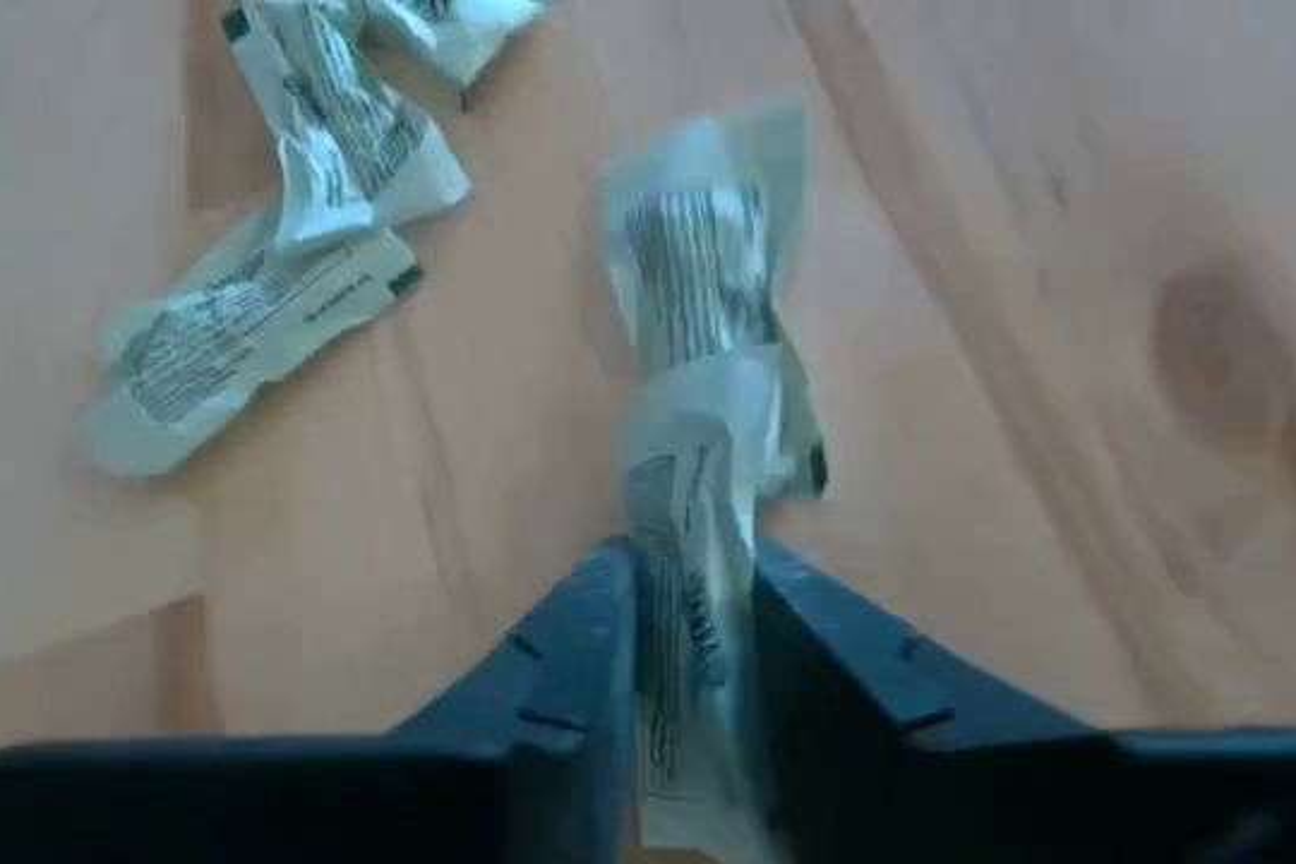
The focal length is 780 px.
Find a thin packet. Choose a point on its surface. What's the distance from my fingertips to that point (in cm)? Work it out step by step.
Where the fingertips would meet: pixel (695, 567), depth ≈ 10.9 cm
Thin packet: pixel (260, 303), depth ≈ 11.0 cm
Ahead = object depth − fingertip depth = 11.0 − 10.9 = 0.1 cm
Right of the fingertips ≈ -6.1 cm
Down from the fingertips ≈ -3.7 cm
Straight-line distance = √(ahead² + right² + down²) = √(0.1² + (-6.1)² + (-3.7)²) = 7.1 cm
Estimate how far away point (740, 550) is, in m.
0.087
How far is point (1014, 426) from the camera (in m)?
0.090
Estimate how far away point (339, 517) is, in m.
0.102
